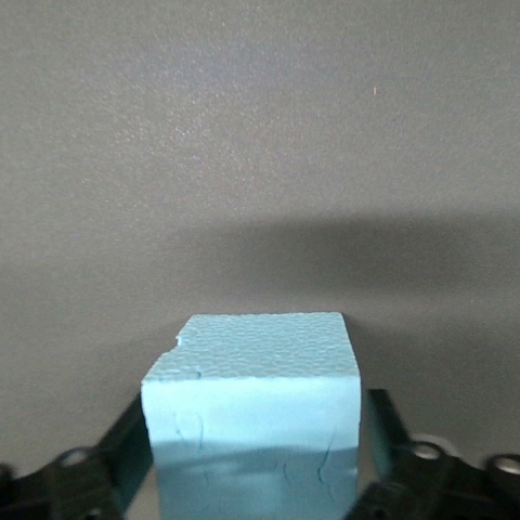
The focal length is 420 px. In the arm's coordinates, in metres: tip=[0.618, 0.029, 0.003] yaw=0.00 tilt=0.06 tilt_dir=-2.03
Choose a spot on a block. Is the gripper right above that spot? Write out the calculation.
Block: at (257, 401)
Spot straight below the gripper: (265, 419)
Error right in the picture ~ 0.004 m
Error up in the picture ~ 0.036 m
Picture right, in the arm's axes = (cos(yaw), sin(yaw)) = (cos(0.00), sin(0.00)) = (1.000, 0.000)
Picture up, in the arm's axes = (-sin(yaw), cos(yaw)) = (0.000, 1.000)
Move = error right * picture right + error up * picture up = 0.004 * (1.000, 0.000) + 0.036 * (0.000, 1.000) = (0.004, 0.036) m
New position = tip + move = (0.618, 0.029) + (0.004, 0.036) = (0.622, 0.065) m
Length of the move = sqrt(0.004**2 + 0.036**2) = 0.036 m
Lined up (within 0.02 m)? 0.036 >= 0.02, so no
